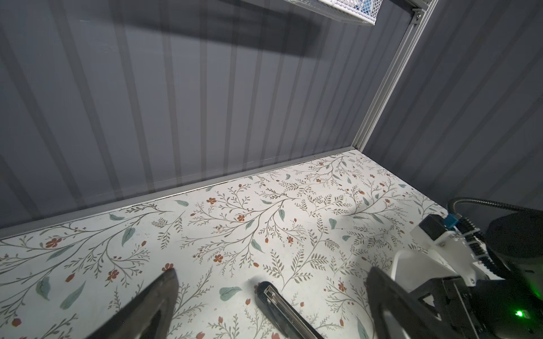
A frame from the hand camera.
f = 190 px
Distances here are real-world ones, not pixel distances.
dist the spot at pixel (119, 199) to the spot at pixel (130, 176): 6 cm
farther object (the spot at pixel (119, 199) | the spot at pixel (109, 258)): the spot at pixel (119, 199)
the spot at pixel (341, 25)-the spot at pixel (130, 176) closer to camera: the spot at pixel (130, 176)
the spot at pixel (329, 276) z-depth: 34 cm
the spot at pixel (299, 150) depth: 64 cm
